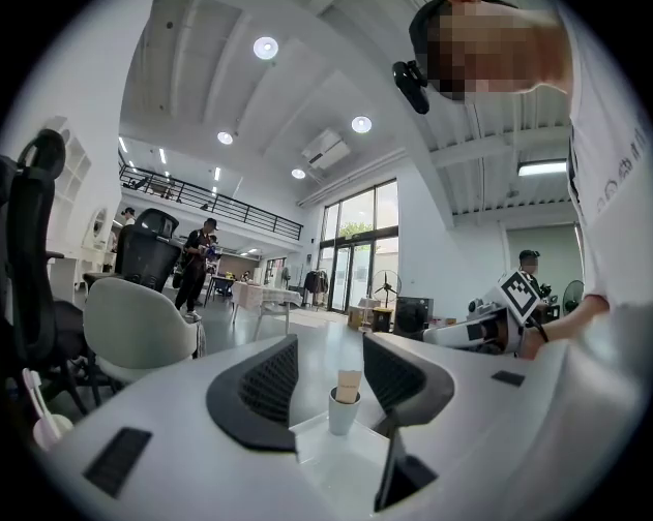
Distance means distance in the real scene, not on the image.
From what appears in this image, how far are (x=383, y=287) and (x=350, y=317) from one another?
3.452 ft

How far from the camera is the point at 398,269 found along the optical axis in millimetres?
3474

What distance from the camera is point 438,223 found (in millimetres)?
2964

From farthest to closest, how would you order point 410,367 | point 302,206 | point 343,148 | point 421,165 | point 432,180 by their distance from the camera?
point 302,206 → point 343,148 → point 432,180 → point 421,165 → point 410,367

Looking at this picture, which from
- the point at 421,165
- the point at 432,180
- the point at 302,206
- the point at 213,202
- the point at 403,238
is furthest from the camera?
the point at 302,206

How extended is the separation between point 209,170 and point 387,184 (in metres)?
7.195

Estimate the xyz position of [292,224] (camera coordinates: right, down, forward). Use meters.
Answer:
(-1.485, -1.556, 6.619)

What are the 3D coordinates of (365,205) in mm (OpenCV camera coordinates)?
(1317, -1862, 4995)

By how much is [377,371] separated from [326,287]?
536.7cm

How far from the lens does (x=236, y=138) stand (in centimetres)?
448.4

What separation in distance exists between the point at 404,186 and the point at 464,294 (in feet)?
9.854

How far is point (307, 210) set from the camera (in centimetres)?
686.6

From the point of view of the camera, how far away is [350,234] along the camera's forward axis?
5.240 metres

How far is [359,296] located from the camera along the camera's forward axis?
4480mm

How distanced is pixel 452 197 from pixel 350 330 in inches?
126.60

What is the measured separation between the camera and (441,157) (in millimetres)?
1380

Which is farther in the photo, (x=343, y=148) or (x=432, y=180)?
(x=343, y=148)

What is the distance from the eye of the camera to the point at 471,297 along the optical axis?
2.277m

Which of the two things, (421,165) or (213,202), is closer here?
(421,165)

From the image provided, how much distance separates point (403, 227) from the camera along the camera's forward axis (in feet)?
11.743

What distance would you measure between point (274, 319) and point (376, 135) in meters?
5.877

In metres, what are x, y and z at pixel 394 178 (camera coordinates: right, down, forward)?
(2.067, -2.501, 4.199)
